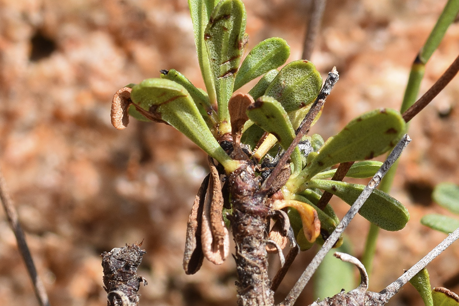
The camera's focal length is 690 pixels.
Question: Longest visible extent of the pale grey stick near (345, 222) (cm)? Round it.
Answer: 3 centimeters

Question: distance from camera to the green succulent leaf near (202, 12) (cm)? Round it.
Answer: 10 centimeters

Question: Quick check: how far is the leaf with brown spot near (225, 49) from the pale grey stick near (345, 222) (cm)? Round it.
Answer: 3 centimeters

